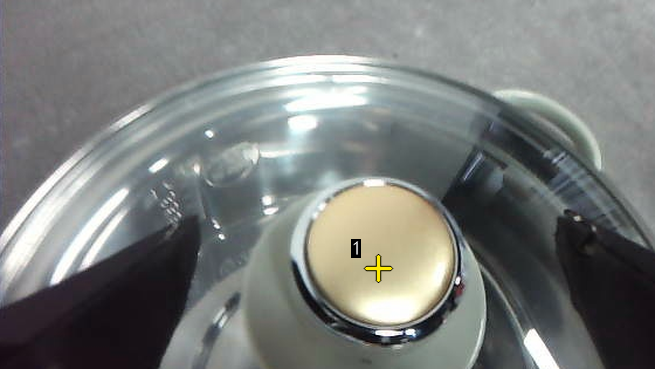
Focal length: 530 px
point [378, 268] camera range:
14 cm
